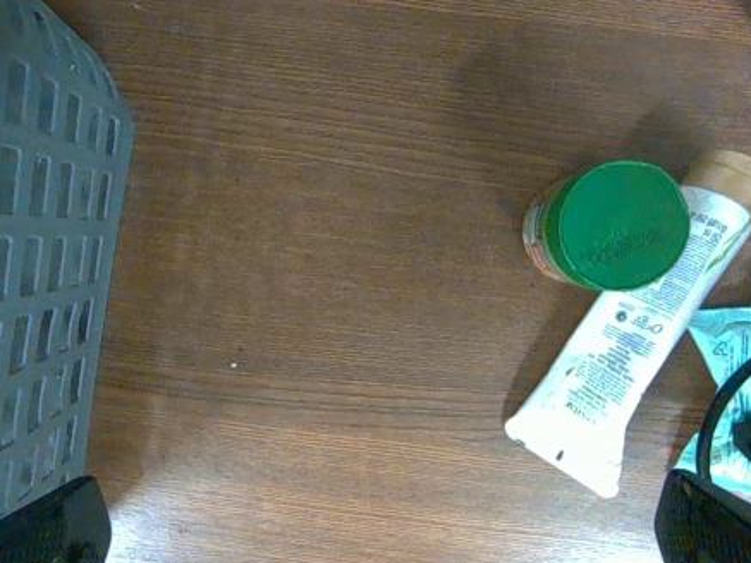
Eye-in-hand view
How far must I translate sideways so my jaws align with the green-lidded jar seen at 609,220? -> Right by 110 millimeters.
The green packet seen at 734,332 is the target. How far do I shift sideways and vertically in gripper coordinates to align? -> Right by 213 millimeters and down by 91 millimeters.
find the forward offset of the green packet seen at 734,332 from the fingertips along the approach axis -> 229 millimeters.
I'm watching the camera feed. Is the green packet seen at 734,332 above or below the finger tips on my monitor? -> Above.
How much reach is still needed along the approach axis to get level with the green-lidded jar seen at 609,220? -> 197 millimeters.
